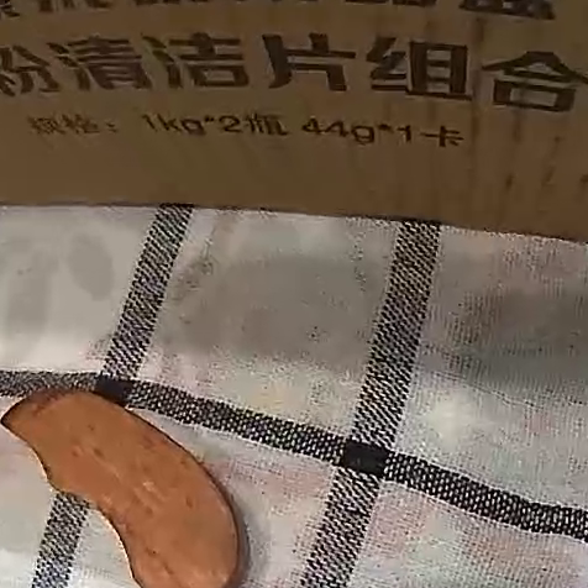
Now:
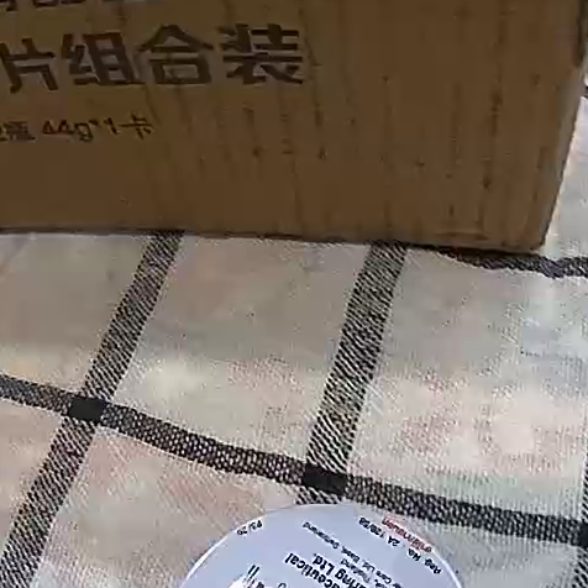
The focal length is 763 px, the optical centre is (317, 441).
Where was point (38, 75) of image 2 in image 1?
[320, 74]
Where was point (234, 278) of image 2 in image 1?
[514, 290]
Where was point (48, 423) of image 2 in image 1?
[317, 474]
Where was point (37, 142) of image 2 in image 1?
[289, 137]
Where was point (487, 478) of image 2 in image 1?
out of view
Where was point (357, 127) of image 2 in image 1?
out of view
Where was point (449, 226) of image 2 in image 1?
out of view
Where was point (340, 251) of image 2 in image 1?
out of view
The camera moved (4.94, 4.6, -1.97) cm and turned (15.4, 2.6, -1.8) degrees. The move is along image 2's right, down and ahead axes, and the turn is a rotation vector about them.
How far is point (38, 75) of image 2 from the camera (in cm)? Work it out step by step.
In image 1: (320, 74)
Lens distortion: too large to triangulate
Depth ~ 12.5 cm
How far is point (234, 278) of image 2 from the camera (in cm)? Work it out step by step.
In image 1: (514, 290)
Lens distortion: too large to triangulate
Depth ~ 16.3 cm
